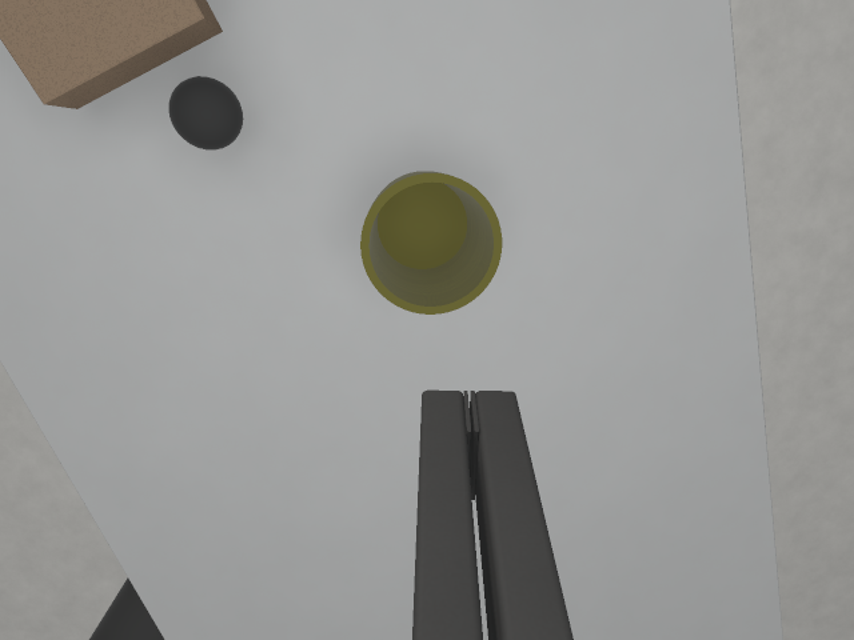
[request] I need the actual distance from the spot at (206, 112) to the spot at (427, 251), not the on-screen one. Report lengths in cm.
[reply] approx. 15 cm
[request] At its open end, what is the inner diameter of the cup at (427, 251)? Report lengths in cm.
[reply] approx. 6 cm
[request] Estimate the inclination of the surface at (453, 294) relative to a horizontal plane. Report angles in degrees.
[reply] approx. 89°
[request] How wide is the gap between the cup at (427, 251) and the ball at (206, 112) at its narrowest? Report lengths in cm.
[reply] approx. 9 cm
